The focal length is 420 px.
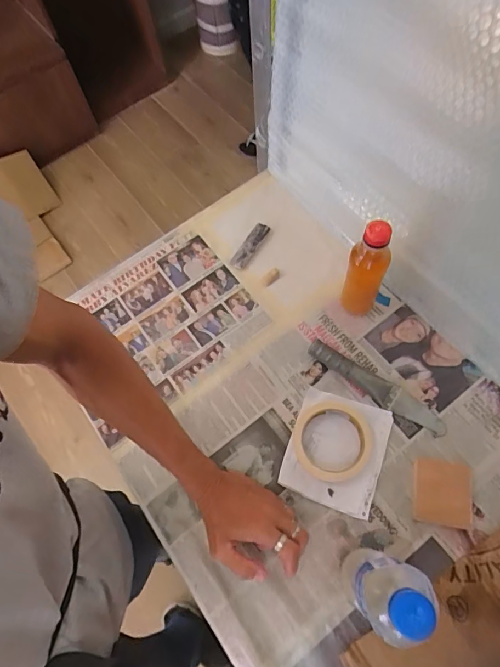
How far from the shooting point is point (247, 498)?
1.640ft

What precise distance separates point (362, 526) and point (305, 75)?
1.899ft

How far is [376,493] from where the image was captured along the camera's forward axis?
53.2 cm

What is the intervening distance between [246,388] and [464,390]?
11.77 inches

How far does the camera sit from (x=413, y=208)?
527mm

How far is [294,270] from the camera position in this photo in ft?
2.246

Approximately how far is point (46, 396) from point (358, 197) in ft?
1.644

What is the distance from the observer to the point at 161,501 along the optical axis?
541mm

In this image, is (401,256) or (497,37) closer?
(497,37)

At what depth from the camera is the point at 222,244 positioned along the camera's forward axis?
71.2cm

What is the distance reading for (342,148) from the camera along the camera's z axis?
0.579 m

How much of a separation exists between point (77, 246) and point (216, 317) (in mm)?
1270

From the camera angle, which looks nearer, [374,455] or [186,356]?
[374,455]

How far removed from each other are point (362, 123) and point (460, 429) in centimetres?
41.2

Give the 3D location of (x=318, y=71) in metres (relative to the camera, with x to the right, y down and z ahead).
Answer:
(0.085, -0.328, 0.532)

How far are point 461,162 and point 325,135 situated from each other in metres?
0.208

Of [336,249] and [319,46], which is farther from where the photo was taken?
[336,249]

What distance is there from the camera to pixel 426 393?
57.9 cm

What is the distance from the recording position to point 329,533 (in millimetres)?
519

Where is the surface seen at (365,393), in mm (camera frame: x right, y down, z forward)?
(159, 82, 584)

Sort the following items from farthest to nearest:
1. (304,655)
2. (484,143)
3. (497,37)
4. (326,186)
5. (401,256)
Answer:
(326,186) > (401,256) > (304,655) > (484,143) > (497,37)

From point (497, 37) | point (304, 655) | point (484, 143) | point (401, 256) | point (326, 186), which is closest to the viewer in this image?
point (497, 37)

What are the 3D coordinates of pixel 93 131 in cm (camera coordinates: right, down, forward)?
(-69.9, -89.9, 189.7)
